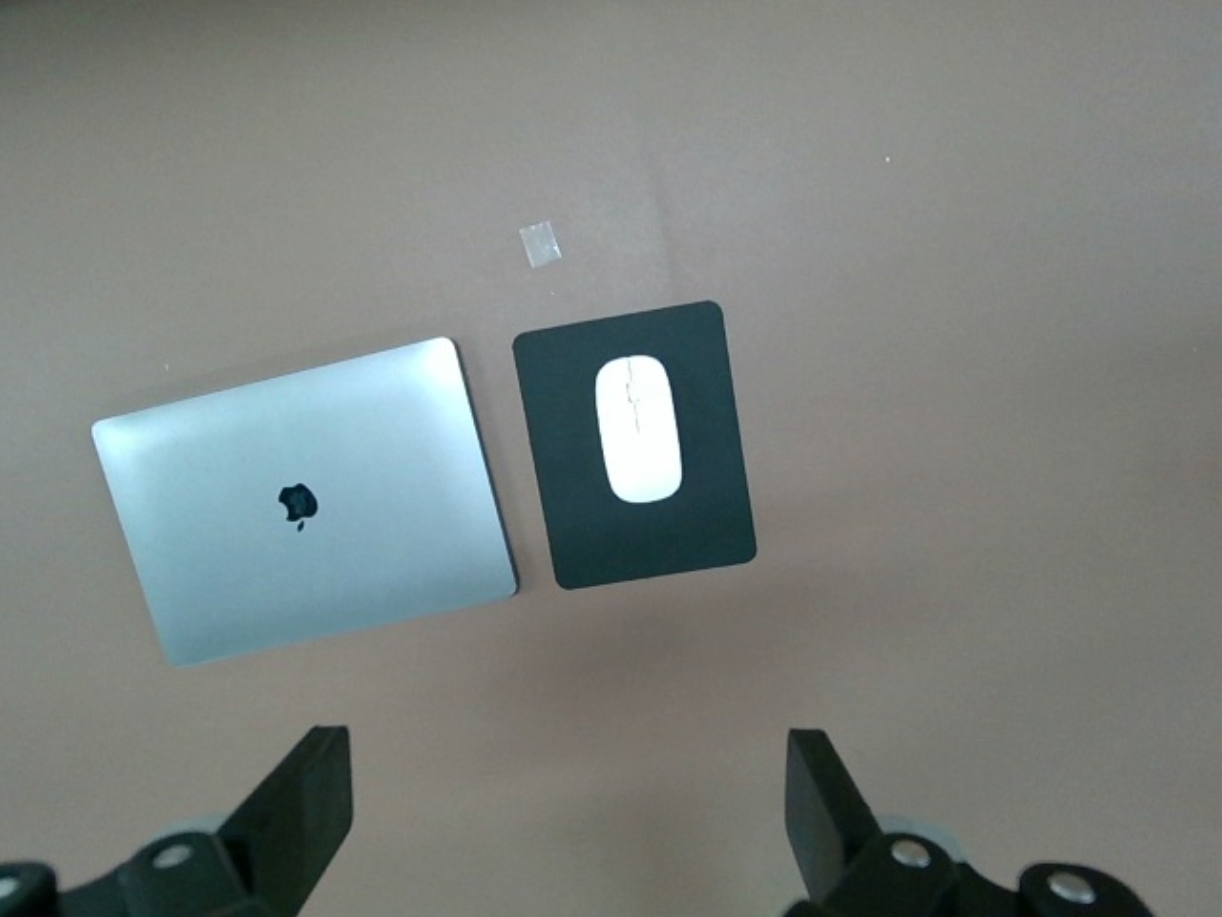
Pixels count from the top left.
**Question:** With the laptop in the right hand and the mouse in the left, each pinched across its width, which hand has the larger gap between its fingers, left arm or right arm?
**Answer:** right arm

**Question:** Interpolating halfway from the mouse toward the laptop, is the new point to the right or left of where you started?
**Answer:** left

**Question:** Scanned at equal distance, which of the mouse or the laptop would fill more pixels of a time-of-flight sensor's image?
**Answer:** the laptop

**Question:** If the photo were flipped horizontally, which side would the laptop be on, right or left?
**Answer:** right

